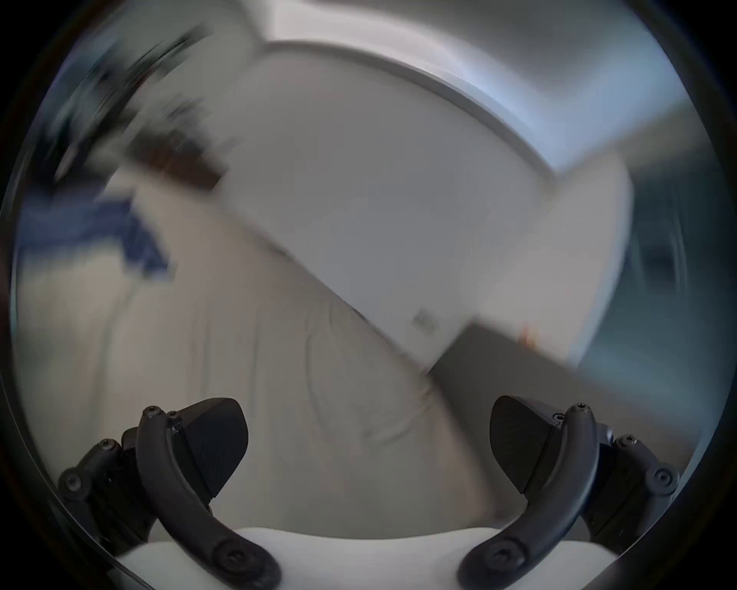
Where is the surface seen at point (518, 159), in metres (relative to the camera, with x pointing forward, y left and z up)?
(1.287, -1.242, 1.119)

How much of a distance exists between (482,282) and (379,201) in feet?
2.910

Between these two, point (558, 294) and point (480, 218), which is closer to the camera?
point (558, 294)

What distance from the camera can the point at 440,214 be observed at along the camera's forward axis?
1.332 metres

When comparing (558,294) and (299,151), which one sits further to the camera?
(299,151)

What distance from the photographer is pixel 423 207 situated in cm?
133.1

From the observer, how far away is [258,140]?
1.311m

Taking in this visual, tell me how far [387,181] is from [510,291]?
1.150 metres

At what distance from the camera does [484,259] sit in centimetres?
135.6

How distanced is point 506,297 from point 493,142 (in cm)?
124.2

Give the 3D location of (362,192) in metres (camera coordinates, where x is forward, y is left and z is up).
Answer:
(1.327, 0.039, 0.674)

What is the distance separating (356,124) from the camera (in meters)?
1.305

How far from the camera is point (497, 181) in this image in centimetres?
129.6

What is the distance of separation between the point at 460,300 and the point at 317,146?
1.499 m

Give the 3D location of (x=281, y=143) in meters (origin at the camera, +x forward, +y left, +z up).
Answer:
(1.311, 0.664, 1.152)

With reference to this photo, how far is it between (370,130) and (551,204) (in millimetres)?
1579

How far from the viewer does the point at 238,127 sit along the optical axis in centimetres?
131.3

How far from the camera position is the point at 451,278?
137.8 cm

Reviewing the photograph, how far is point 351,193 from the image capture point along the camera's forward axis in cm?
132.9

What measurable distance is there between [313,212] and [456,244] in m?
0.969
